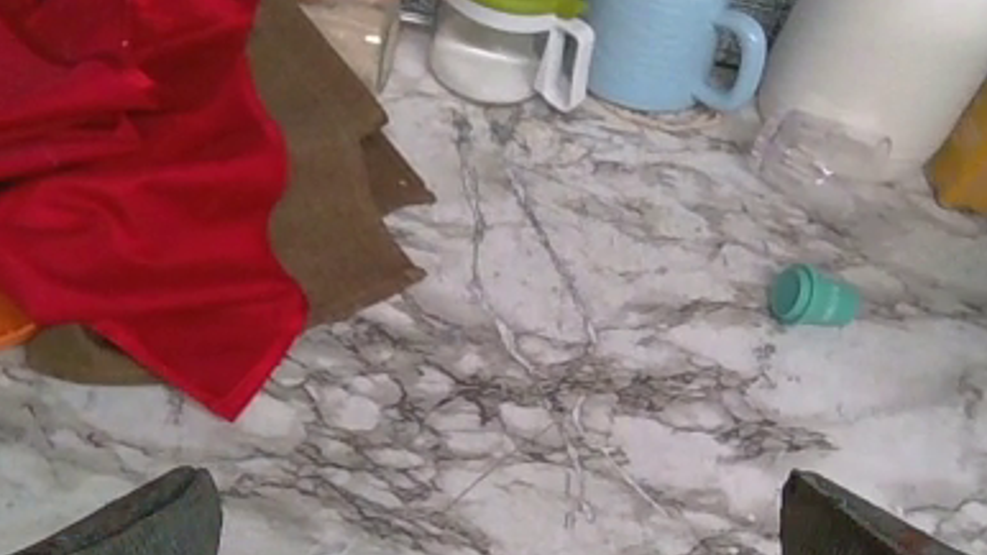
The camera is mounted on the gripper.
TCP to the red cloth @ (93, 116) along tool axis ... 32 centimetres
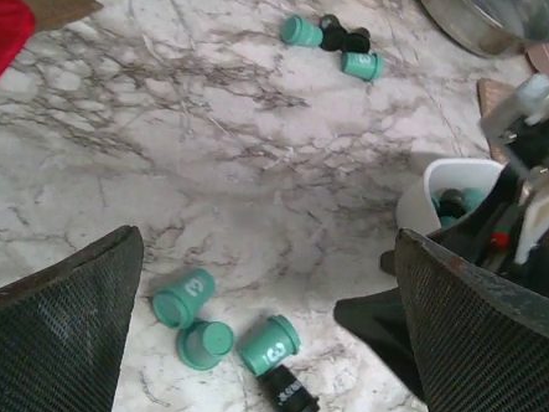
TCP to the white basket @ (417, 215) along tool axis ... 20 centimetres
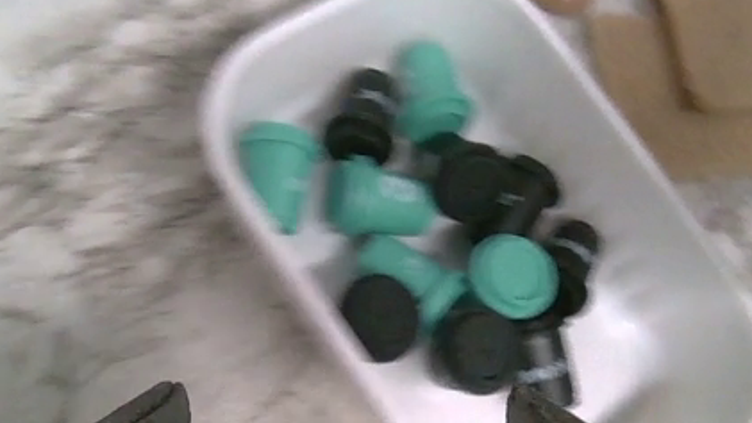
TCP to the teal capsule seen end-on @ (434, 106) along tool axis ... 20 centimetres
